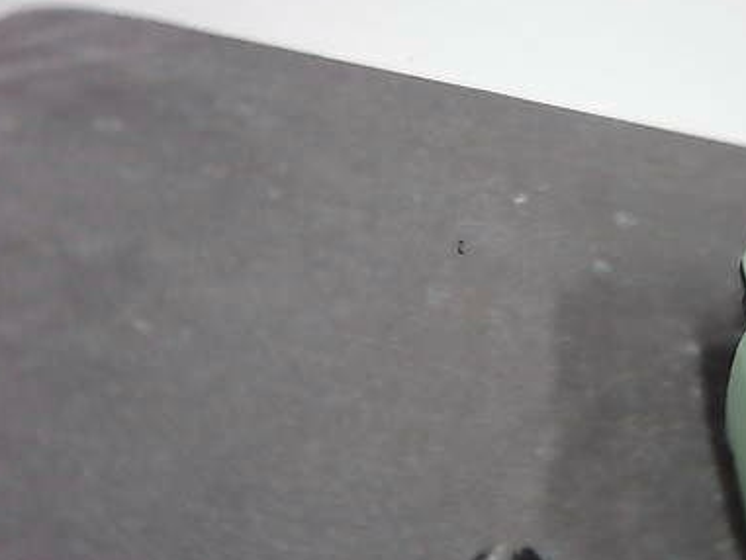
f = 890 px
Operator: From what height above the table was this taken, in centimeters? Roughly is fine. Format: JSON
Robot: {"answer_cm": 21}
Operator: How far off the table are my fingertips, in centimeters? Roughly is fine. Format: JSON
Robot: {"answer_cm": 11}
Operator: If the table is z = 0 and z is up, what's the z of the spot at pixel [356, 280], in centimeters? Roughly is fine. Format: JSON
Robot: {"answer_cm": 0}
